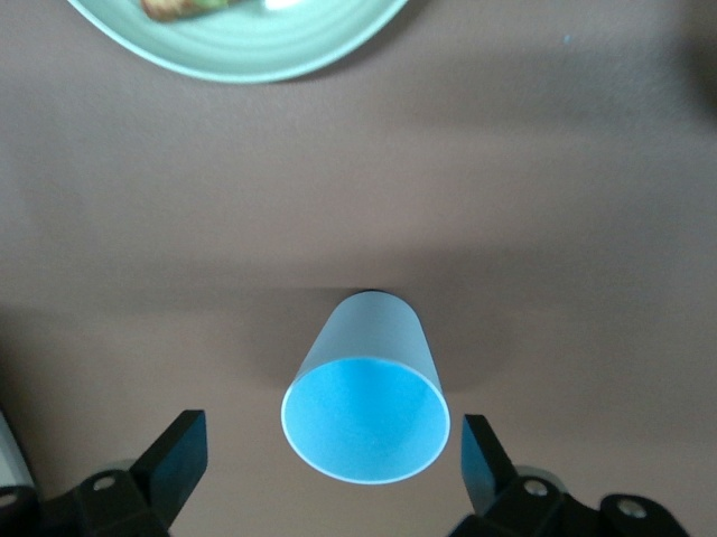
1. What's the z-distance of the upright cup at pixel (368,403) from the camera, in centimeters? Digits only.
25.6
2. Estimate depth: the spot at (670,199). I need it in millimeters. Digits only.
226
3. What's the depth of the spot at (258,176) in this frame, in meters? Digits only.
0.238
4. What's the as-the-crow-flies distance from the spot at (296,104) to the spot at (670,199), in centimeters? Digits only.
20.2
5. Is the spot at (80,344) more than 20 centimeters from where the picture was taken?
Yep.
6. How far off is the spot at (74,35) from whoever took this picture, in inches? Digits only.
8.5
